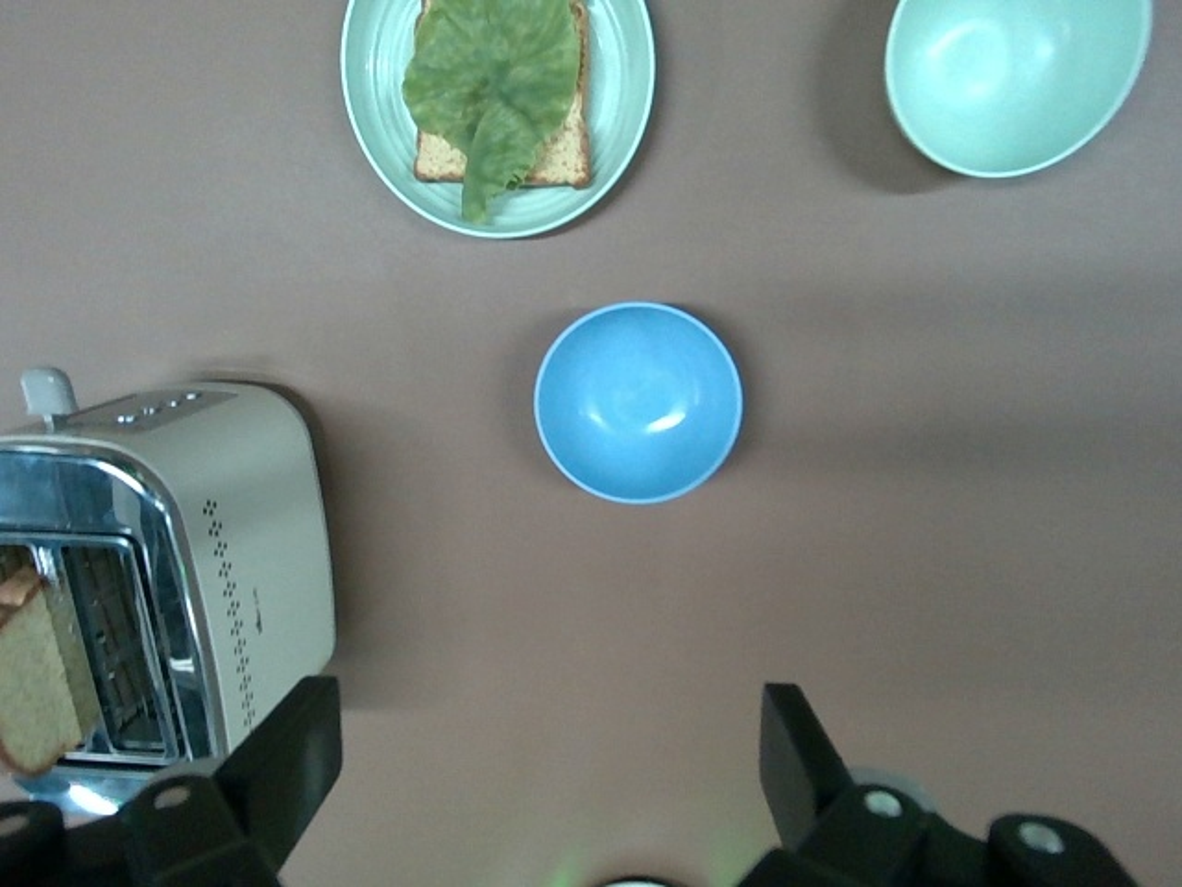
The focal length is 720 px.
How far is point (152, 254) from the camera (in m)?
0.523
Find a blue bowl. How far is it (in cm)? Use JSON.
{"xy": [638, 392], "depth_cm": 50.4}
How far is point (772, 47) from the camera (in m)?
0.448
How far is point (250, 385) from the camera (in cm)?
54.5
